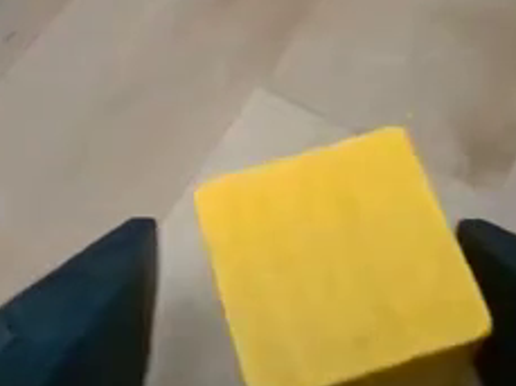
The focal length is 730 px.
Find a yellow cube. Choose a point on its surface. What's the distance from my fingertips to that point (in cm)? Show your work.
Where the fingertips would meet: pixel (303, 264), depth ~ 11.0 cm
Yellow cube: pixel (357, 317), depth ~ 8.4 cm
Forward = object depth - fingertip depth = 8.4 - 11.0 = -2.6 cm
Right of the fingertips ~ 0.4 cm
Down from the fingertips ~ 0.2 cm
Total distance = sqrt(forward**2 + right**2 + down**2) = sqrt((-2.6)**2 + 0.4**2 + 0.2**2) = 2.6 cm
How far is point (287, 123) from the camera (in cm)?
13.4
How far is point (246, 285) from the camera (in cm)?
8.7
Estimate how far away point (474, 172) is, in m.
0.125
